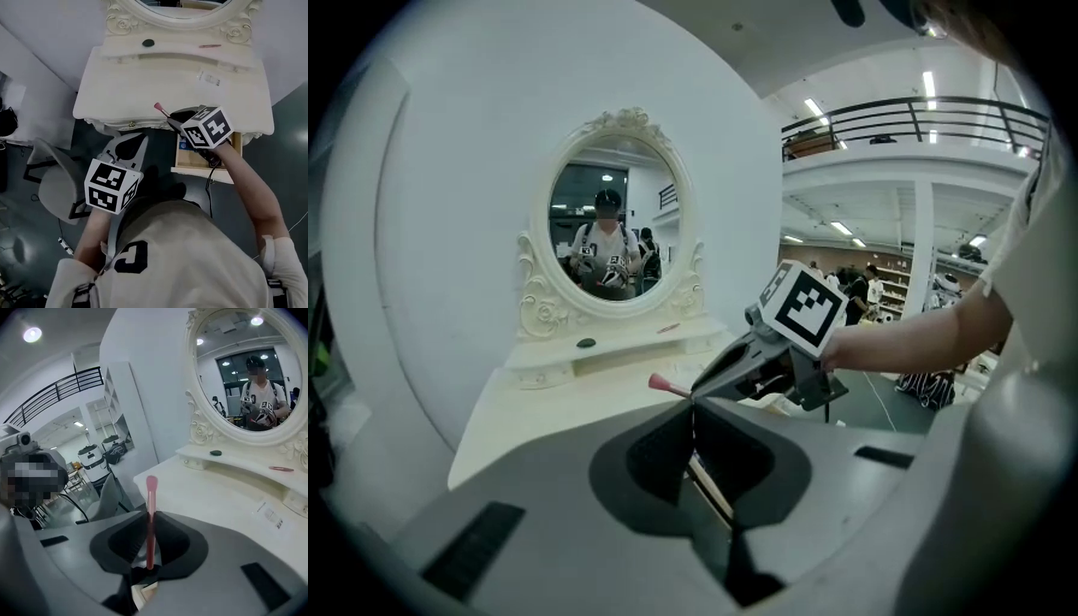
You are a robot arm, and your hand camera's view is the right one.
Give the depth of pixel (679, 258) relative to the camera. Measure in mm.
676 mm

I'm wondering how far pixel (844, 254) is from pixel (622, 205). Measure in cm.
565.8 cm

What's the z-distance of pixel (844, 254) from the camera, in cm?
394.3 cm

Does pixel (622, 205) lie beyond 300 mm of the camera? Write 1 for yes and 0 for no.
1

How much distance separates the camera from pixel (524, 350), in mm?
416 mm

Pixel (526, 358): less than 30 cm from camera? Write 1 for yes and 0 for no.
0

